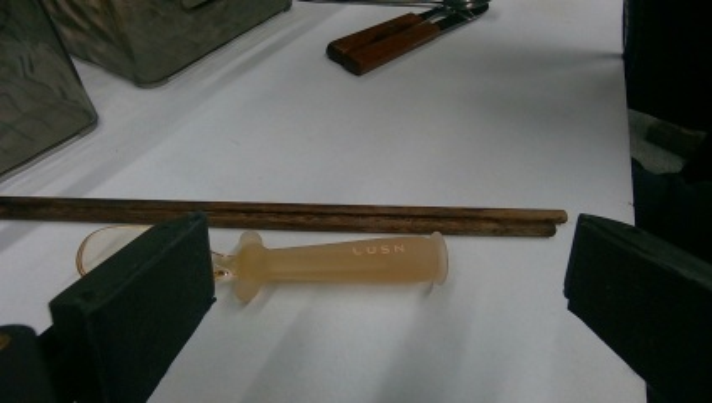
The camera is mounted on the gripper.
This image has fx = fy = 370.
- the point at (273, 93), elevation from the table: 0 millimeters
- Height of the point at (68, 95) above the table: 21 millimeters
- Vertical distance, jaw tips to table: 42 millimeters
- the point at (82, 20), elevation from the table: 28 millimeters
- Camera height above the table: 133 millimeters
